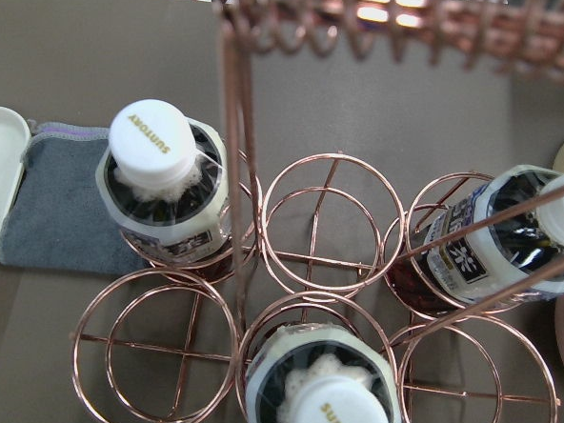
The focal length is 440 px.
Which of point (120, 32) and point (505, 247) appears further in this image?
point (120, 32)

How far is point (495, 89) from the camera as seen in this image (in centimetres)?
43.8

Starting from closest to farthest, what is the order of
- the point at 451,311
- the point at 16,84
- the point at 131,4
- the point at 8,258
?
the point at 451,311 < the point at 8,258 < the point at 16,84 < the point at 131,4

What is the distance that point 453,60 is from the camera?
1.469 ft

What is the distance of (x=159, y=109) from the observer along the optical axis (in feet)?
0.55

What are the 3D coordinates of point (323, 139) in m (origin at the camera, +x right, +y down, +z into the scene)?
(0.038, -0.067, 0.408)

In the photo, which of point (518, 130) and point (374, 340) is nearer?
point (374, 340)

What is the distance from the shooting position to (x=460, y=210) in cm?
22.3

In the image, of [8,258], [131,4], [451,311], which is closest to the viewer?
[451,311]

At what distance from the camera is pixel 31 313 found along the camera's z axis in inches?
13.48

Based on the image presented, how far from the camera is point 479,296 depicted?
0.759 ft

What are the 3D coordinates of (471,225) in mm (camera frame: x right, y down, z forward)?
(88, 6, 204)

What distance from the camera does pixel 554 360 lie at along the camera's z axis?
35.5 centimetres

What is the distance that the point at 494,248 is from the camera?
0.648 ft

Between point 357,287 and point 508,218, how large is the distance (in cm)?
9.1

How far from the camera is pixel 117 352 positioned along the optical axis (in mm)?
338

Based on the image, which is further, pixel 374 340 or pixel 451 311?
pixel 374 340

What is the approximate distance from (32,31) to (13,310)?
26.5cm

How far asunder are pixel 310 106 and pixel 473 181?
0.17 meters

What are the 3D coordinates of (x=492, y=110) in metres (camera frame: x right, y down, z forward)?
(0.205, -0.099, 0.429)

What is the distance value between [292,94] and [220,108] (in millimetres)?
69

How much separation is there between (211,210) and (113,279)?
0.20 meters

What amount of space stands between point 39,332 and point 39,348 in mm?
12
